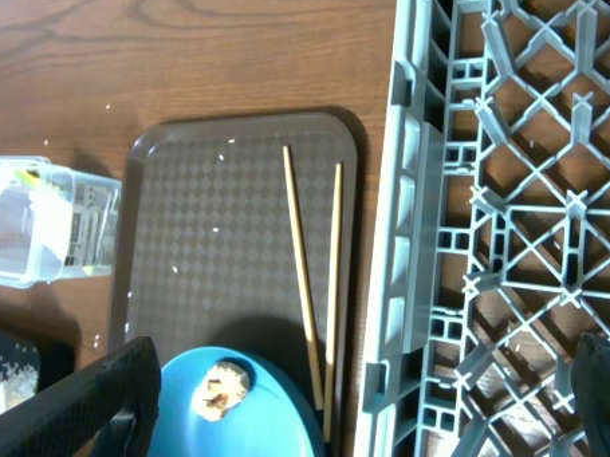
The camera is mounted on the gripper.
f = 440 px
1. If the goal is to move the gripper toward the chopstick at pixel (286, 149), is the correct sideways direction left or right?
Left
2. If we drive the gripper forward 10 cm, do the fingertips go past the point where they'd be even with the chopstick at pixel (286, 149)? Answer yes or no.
No
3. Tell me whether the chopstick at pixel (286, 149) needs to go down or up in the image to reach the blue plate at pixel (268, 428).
Down
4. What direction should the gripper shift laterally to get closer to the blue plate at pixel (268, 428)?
Left
